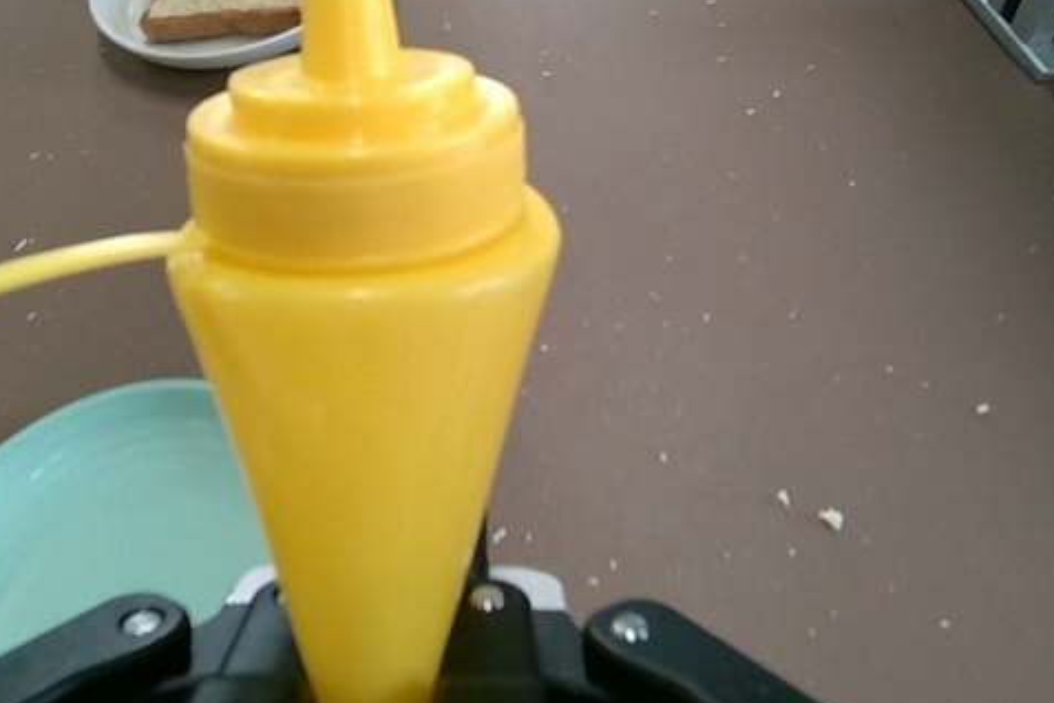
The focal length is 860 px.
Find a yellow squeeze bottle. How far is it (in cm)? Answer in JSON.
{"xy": [363, 277], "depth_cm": 8.6}
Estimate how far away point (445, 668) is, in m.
0.101
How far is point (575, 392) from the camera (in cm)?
35.7
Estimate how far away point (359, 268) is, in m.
0.086
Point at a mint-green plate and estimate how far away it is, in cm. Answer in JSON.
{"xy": [118, 496], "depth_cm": 35.1}
